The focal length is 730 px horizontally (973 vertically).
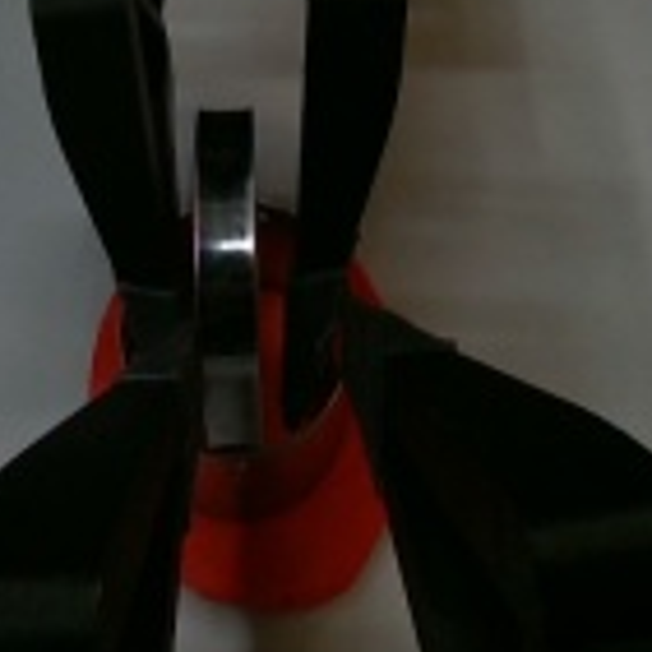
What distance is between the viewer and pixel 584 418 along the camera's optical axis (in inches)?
3.75

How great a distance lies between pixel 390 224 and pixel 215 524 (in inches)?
4.13

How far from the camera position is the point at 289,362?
0.570ft

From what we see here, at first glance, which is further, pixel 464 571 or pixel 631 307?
pixel 631 307

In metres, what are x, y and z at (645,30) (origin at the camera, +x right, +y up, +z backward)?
(0.131, 0.092, -0.301)

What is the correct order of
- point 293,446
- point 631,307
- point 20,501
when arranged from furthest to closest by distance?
1. point 631,307
2. point 293,446
3. point 20,501

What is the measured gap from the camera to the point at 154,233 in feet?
0.52

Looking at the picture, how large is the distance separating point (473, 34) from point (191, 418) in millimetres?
213

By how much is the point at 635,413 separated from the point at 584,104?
100 millimetres

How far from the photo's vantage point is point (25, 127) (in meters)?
0.26

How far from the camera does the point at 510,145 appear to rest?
0.886 ft

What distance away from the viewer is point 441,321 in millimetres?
236

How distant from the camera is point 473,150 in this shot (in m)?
0.27

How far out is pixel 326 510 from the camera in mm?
191

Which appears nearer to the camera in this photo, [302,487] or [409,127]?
[302,487]

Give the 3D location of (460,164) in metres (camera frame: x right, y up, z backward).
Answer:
(0.048, 0.044, -0.265)

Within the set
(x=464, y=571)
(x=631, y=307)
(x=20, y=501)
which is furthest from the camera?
(x=631, y=307)

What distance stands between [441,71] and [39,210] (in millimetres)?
159

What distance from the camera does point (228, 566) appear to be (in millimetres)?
185

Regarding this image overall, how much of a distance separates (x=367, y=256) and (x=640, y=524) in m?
0.17

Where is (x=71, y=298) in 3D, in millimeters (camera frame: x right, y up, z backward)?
(-83, 7, -231)

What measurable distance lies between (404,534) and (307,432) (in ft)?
0.20

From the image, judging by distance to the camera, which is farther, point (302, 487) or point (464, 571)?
point (302, 487)
